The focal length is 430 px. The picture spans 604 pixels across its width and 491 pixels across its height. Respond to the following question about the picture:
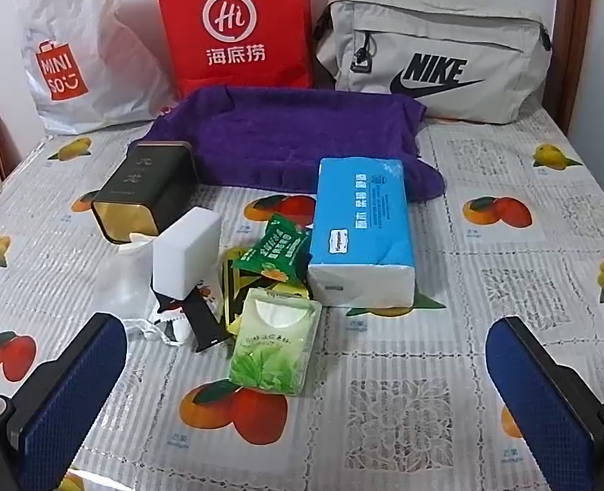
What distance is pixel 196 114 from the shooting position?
2.066 ft

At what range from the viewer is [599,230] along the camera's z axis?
409 mm

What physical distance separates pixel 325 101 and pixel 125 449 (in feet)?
1.77

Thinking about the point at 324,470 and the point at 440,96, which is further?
the point at 440,96

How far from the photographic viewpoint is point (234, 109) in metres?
0.66

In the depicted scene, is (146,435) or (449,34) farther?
(449,34)

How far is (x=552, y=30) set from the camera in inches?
25.55

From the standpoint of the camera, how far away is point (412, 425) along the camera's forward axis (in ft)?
0.94

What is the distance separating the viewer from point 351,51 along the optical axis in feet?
1.96

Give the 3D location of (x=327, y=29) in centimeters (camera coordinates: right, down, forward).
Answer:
(4.2, -35.9, 64.3)

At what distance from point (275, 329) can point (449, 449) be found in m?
0.16

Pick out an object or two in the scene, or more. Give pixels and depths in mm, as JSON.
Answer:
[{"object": "blue pack", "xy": [363, 229], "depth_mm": 359}]

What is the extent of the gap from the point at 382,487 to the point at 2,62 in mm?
1048

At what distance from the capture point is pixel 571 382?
0.08 metres

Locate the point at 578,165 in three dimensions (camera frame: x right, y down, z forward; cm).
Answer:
(39.3, -10.3, 50.4)

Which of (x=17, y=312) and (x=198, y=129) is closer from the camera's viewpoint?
(x=17, y=312)

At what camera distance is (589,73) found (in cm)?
61.6

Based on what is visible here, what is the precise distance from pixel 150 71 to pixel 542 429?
2.342 ft
